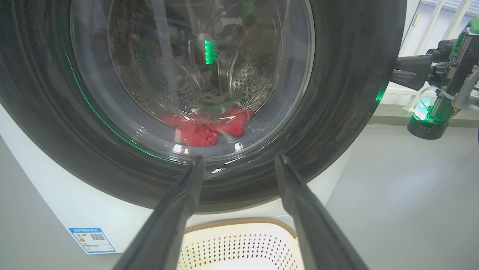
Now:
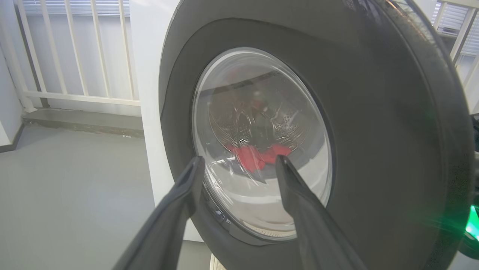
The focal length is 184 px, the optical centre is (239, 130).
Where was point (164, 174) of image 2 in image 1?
[48, 175]
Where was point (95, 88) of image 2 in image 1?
out of view
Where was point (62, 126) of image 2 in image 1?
out of view
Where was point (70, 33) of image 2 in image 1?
out of view
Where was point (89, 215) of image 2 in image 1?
out of view
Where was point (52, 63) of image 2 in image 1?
out of view
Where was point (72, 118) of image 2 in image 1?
out of view
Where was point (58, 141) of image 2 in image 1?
out of view
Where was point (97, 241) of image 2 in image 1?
out of view
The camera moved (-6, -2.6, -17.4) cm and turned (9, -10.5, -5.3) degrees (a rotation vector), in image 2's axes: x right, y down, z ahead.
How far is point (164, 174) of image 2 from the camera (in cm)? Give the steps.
Match in image 1: (48, 175)
Lens distortion: too large to triangulate
Estimated depth ≈ 49.9 cm
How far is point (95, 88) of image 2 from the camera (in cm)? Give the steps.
Match in image 1: out of view, so can't triangulate
Estimated depth ≈ 115.2 cm
